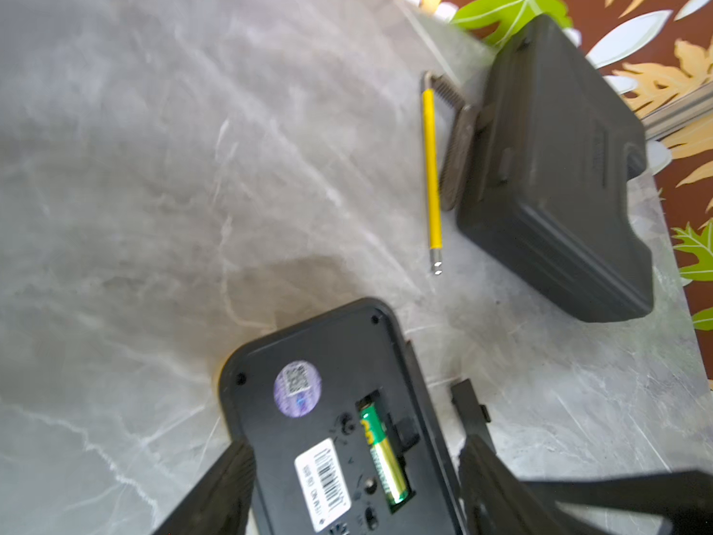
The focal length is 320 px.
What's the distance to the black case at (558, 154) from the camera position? It's about 26.3 cm away.
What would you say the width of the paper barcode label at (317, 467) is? I'd say 2.0 cm.
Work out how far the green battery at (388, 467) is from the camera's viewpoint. Somewhere near 16.8 cm.
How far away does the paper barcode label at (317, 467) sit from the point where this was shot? About 15.1 cm.
